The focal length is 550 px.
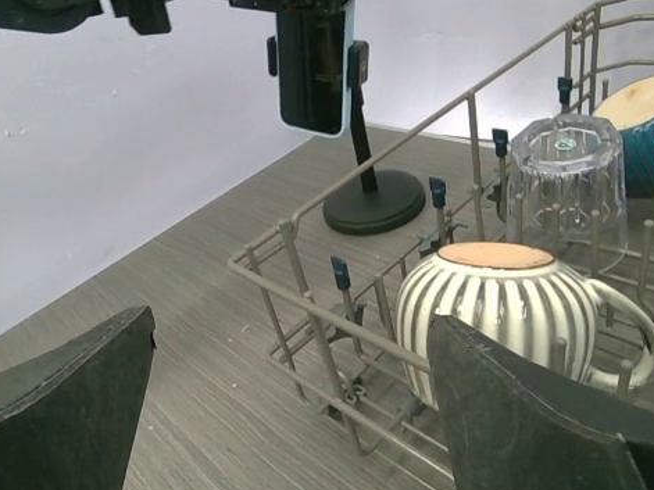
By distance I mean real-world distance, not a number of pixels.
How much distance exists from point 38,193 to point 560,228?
56.3 centimetres

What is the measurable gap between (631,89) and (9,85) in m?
0.600

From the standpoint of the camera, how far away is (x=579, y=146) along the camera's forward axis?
0.361 m

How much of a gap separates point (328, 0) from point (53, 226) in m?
0.456

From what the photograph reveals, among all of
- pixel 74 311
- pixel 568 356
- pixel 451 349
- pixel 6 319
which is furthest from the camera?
pixel 6 319

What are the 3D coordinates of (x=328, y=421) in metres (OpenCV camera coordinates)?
(0.001, 0.126, 0.384)

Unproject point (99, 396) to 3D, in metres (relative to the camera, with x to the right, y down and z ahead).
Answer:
(-0.047, 0.031, 0.109)

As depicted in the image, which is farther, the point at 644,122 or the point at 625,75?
the point at 625,75

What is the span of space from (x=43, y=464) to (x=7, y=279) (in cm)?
64.3

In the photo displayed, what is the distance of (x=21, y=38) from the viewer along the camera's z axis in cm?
57.3

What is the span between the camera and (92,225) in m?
0.685

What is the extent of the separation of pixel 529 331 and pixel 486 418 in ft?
0.497

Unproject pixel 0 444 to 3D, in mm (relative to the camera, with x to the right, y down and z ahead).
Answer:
(-45, 28, 72)

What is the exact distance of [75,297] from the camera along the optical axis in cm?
59.8

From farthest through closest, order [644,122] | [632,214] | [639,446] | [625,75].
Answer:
[625,75]
[632,214]
[644,122]
[639,446]

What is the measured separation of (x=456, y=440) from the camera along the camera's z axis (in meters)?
0.126

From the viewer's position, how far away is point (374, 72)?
0.791 metres

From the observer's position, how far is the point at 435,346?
0.480ft

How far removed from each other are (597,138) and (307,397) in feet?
0.878

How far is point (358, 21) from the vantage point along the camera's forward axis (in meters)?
0.761

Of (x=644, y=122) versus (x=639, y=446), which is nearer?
(x=639, y=446)

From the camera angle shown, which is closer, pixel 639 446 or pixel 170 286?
pixel 639 446

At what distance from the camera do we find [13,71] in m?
0.577
